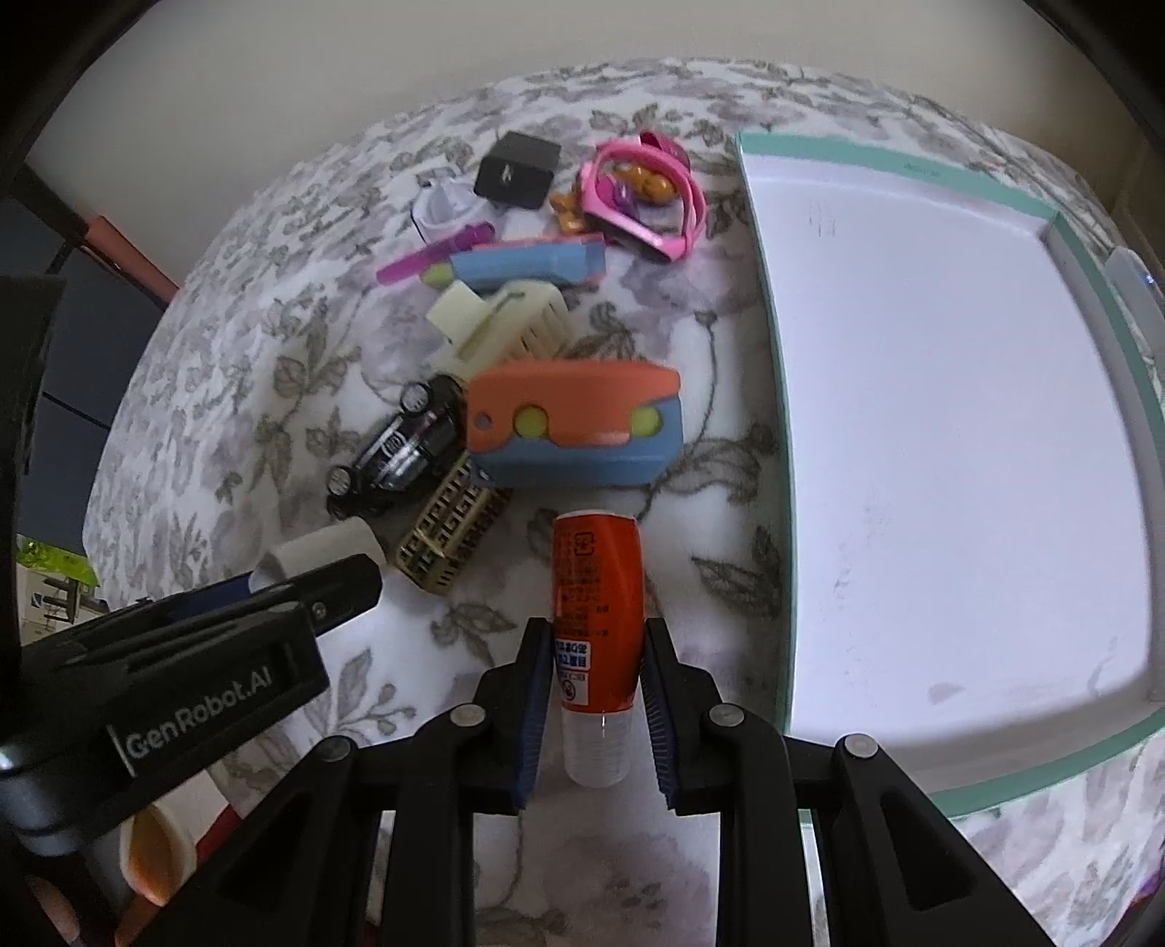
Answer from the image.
### If the photo is rotated 90 degrees clockwise, which ends up farther right: the magenta pen at pixel <475, 234> or the black toy car at pixel <406, 458>?
the magenta pen

### Hooking the black toy car at pixel <406, 458> and towing it leftward across the picture would take it which way, away from the centre or toward the centre?
away from the centre

### Turning the picture 90 degrees clockwise into portrait, which half would hold the black toy car at pixel <406, 458>, the top or bottom?
top

